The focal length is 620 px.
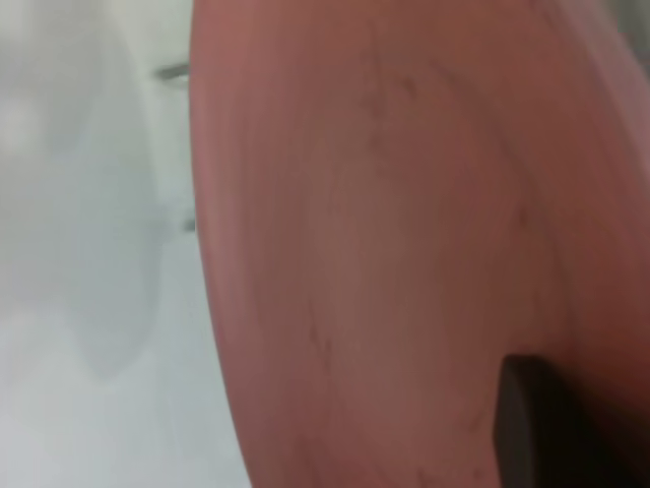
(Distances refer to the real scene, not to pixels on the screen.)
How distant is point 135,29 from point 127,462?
0.818 ft

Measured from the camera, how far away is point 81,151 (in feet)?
1.056

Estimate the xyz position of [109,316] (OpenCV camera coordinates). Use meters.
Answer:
(-0.118, 0.038, 0.350)

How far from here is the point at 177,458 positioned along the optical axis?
1.303ft

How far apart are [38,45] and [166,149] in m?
0.081

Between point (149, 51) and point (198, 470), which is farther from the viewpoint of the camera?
point (198, 470)

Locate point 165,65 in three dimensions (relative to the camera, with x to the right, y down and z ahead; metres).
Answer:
(-0.084, -0.100, 0.337)

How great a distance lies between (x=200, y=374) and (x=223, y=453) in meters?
0.064

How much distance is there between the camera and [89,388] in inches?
13.87

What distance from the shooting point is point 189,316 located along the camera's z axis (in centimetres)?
38.0

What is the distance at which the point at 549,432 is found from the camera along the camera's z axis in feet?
0.313

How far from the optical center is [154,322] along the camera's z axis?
367 mm

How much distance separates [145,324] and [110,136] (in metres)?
0.110

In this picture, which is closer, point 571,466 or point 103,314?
point 571,466

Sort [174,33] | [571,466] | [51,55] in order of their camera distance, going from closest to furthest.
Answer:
[571,466], [51,55], [174,33]

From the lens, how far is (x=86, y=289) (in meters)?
0.339

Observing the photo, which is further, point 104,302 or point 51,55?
point 104,302

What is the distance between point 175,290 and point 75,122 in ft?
0.363

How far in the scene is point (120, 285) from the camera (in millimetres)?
350

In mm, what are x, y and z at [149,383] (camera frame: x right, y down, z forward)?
(-102, 81, 374)

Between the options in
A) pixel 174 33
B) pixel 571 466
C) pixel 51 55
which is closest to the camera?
pixel 571 466

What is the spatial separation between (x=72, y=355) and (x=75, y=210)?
8.0 cm

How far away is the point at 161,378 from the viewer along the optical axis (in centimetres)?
37.8
